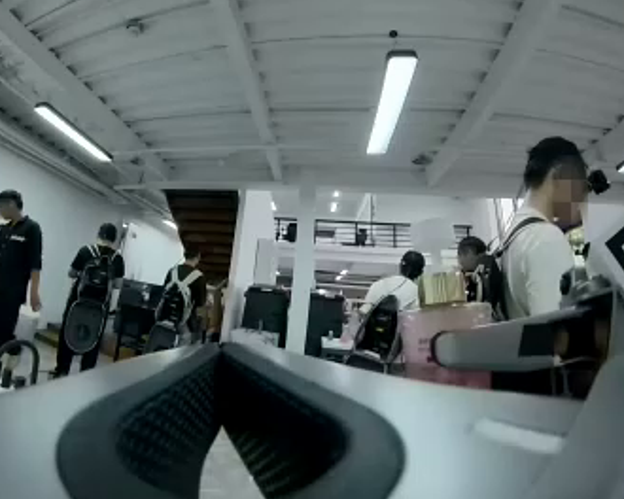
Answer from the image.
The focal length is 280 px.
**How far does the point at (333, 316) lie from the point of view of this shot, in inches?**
About 150.8 in

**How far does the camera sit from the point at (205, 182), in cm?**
About 383.8 cm

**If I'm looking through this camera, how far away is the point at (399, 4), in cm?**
About 150.2 cm

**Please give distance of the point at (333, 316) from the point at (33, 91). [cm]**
About 455.5 cm

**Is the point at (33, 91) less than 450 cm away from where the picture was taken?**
Yes

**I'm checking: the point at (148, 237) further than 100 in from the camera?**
Yes

